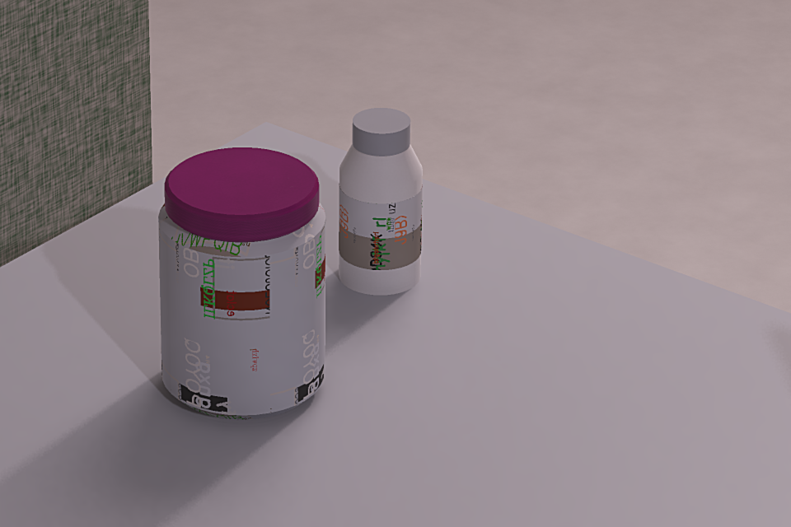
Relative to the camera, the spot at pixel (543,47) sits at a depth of 12.8 ft.
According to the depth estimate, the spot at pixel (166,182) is 5.7 ft from the camera.
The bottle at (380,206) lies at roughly 6.0 ft from the camera.
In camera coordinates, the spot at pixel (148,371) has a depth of 5.9 ft.
